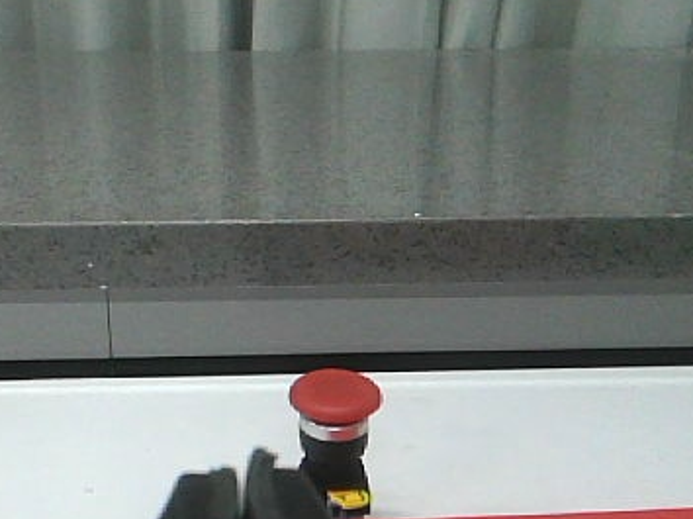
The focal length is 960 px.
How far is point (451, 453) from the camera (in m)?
0.49
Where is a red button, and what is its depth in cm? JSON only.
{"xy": [329, 394], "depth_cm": 39.4}
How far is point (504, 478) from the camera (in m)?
0.47
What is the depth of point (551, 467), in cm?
48.4
